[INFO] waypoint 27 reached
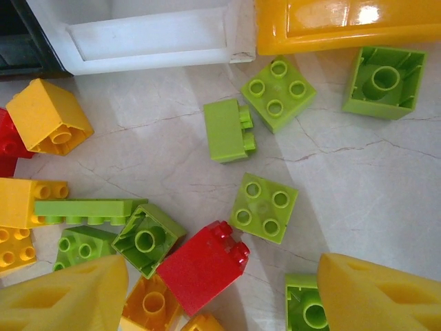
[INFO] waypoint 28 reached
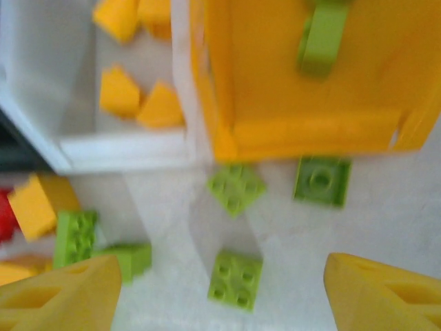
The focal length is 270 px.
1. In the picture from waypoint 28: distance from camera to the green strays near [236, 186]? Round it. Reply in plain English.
7 inches, roughly.
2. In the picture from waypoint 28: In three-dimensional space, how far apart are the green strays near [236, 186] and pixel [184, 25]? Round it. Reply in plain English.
About 4 inches apart.
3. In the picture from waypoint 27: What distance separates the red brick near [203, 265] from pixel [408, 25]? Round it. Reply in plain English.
About 6 inches apart.
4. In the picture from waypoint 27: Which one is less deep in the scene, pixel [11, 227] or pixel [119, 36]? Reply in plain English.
Looks like pixel [119, 36].
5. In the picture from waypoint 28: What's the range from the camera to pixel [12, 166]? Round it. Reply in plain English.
Around 8 inches.
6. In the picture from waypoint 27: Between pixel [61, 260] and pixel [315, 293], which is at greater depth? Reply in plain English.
Pixel [61, 260] is further away.
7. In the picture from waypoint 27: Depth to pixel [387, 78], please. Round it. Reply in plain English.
Its depth is about 6 inches.
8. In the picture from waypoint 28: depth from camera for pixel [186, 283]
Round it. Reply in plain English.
About 8 inches.
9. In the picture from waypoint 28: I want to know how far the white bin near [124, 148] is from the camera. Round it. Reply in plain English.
That's 7 inches.
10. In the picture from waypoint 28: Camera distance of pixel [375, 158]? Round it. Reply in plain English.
It's roughly 7 inches from the lens.
